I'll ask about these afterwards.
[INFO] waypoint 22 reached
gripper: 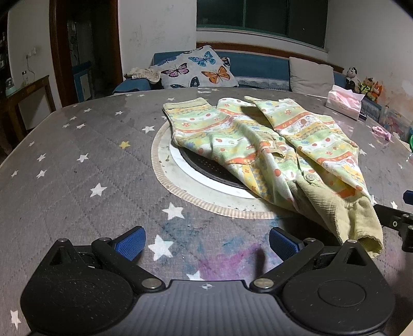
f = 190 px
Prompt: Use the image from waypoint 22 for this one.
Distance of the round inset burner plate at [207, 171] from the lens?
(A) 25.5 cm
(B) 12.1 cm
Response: A

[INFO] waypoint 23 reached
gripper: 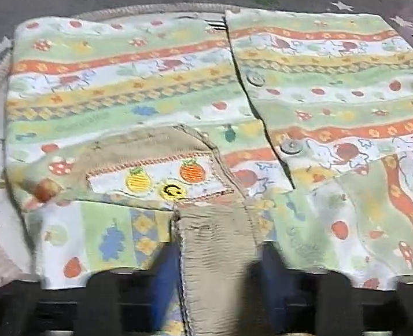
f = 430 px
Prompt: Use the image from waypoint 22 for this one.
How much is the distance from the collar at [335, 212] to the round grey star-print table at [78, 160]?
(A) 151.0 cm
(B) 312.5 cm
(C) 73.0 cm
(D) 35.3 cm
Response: D

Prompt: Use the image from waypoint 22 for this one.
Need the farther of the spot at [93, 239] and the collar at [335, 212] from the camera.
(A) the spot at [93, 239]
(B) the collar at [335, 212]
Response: A

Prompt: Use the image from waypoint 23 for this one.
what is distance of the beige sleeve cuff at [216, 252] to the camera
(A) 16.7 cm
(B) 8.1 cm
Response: A

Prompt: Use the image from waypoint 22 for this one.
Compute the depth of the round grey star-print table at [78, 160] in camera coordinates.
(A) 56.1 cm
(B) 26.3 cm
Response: B

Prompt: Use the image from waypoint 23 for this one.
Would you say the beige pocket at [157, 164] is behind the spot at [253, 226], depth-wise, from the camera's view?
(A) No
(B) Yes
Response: B

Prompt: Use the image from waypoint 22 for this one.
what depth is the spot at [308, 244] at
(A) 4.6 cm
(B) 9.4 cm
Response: B

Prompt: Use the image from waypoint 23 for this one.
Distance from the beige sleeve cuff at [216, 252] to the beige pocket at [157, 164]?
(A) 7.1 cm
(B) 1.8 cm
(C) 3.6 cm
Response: A

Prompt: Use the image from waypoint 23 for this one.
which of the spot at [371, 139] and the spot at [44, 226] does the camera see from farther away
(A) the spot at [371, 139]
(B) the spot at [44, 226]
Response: A

